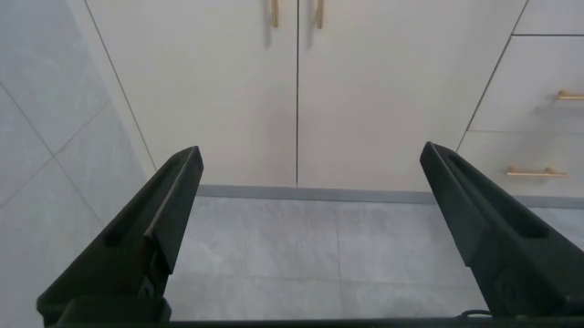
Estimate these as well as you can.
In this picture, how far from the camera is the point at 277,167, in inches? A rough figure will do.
33 in or so.
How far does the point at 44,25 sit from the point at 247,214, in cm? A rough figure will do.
Just about 69 cm.
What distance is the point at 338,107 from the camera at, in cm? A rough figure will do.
I'd say 69 cm.
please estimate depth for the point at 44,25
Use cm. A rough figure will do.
It's about 50 cm away.
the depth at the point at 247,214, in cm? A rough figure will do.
Looks like 98 cm.
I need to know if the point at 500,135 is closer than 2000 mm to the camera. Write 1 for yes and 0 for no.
1
